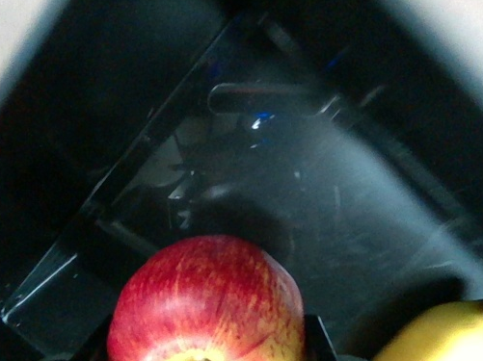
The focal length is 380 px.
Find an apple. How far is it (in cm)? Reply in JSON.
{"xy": [207, 332], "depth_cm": 11.7}
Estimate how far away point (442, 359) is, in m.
0.160
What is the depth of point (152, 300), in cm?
12.4
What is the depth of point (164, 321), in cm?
12.0
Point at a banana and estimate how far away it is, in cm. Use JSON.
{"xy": [460, 342], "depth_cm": 15.9}
